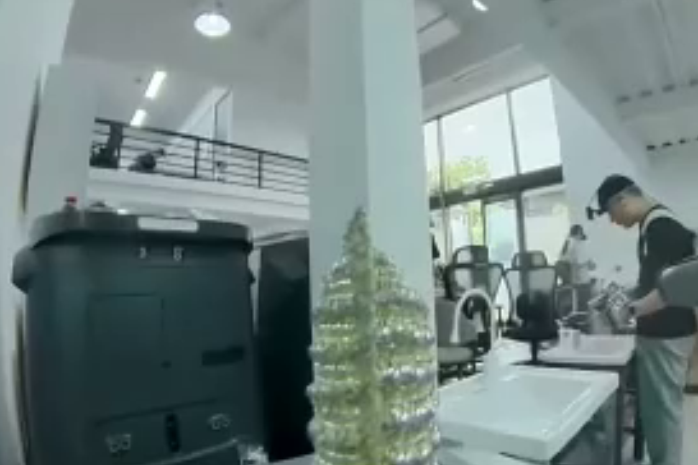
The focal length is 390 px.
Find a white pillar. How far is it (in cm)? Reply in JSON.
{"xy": [364, 44], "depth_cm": 89.5}
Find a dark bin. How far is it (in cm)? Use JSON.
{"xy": [136, 348], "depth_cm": 75.2}
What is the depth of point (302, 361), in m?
1.228
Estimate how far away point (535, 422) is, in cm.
95.3
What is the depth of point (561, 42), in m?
2.443
